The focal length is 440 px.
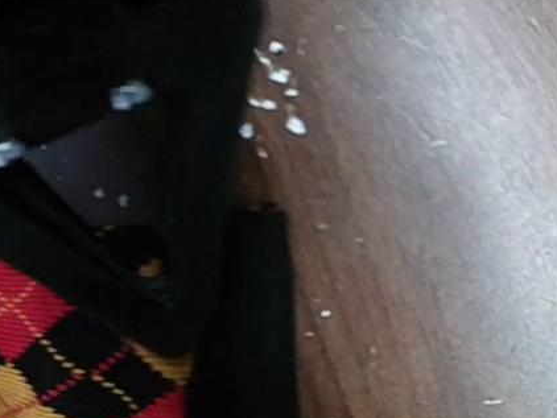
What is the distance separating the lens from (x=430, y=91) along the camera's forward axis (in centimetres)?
10.4

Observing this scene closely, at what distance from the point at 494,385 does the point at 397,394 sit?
2.4 centimetres

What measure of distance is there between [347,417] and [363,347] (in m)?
0.02

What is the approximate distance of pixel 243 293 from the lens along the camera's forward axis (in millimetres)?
103

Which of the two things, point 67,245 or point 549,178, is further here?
point 549,178

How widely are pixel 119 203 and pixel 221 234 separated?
0.157 feet

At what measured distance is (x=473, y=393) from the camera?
94 mm

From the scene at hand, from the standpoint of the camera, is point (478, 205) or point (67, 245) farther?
point (478, 205)

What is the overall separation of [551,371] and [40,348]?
14.0 cm

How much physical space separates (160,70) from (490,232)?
0.263 feet

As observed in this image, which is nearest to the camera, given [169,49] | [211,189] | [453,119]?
[169,49]

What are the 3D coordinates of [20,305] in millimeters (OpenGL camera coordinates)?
(-78, -28, -117)

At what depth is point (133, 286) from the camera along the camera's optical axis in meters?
0.09

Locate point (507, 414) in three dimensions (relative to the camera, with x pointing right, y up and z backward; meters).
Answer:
(0.056, -0.050, -0.091)

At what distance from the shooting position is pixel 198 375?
10.2 centimetres

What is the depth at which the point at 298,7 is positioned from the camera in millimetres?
115

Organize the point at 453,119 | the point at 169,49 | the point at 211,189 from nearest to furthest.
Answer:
the point at 169,49 → the point at 211,189 → the point at 453,119

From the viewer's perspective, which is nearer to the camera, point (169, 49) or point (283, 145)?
point (169, 49)

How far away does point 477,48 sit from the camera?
0.335 feet

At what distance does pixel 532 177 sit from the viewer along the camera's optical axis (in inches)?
3.77

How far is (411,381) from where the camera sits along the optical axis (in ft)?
0.32

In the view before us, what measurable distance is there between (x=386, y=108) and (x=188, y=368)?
8.1cm

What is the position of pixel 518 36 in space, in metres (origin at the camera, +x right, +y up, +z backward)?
(0.062, 0.046, -0.100)
